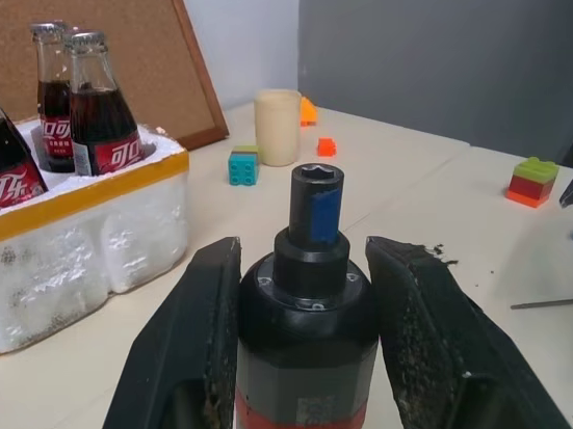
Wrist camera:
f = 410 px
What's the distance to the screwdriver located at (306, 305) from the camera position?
8.5 centimetres, roughly.
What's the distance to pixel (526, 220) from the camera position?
41.5 centimetres, roughly.
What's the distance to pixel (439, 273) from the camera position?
7.7 centimetres, roughly.
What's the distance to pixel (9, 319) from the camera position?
25.3 centimetres, roughly.
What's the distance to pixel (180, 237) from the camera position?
33.3 centimetres, roughly.
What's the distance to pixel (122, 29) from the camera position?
49.6 centimetres, roughly.
